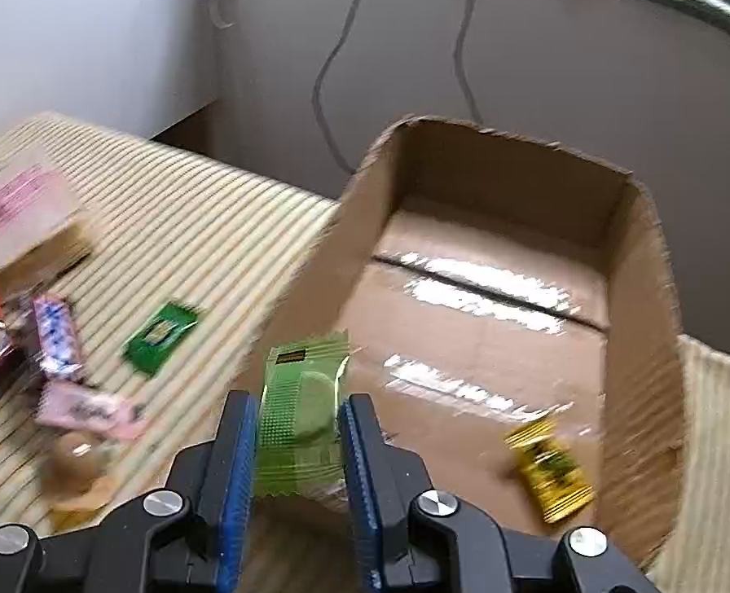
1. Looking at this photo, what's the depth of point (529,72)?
50.2 centimeters
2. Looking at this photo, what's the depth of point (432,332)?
27.1 centimeters
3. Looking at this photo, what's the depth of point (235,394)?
11.3 centimeters
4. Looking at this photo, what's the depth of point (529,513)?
19.8 centimeters
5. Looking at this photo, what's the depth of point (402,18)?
52.1 centimeters
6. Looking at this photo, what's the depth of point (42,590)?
5.5 centimeters
